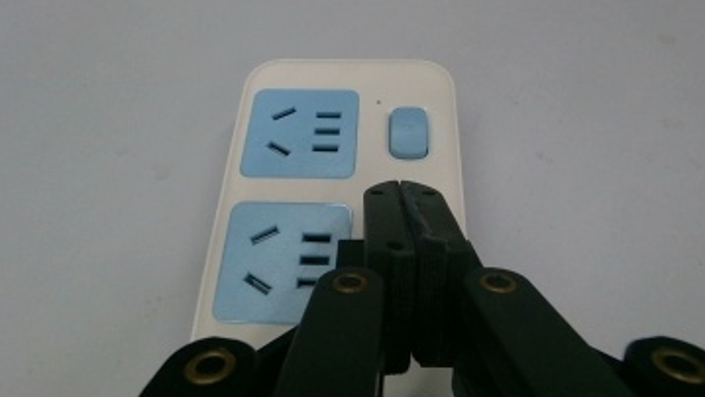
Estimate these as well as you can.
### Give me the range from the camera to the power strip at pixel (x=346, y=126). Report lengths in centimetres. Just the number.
13.4

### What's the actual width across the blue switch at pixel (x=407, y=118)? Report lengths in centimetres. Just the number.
1.2

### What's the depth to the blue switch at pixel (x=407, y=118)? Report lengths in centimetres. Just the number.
13.4

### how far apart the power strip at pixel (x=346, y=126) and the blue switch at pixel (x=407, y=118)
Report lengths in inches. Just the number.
0.8

